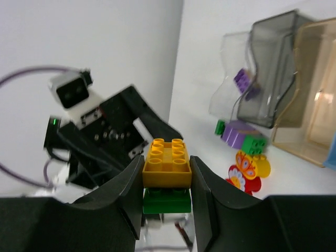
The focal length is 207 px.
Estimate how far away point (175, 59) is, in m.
0.882
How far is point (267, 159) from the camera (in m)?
0.377
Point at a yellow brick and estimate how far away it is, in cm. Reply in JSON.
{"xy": [167, 161], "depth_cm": 13.6}
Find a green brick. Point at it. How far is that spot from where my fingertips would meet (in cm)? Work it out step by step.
Where the fingertips would meet: pixel (168, 158), depth ≈ 14.9 cm
Green brick: pixel (167, 199), depth ≈ 12.6 cm
Forward = object depth − fingertip depth = 12.6 − 14.9 = -2.3 cm
Right of the fingertips ≈ 0.0 cm
Down from the fingertips ≈ 2.2 cm
Total distance = √(forward² + right² + down²) = √((-2.3)² + 0.0² + 2.2²) = 3.2 cm
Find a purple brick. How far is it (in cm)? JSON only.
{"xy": [242, 81], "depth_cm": 41.3}
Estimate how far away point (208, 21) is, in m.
0.583
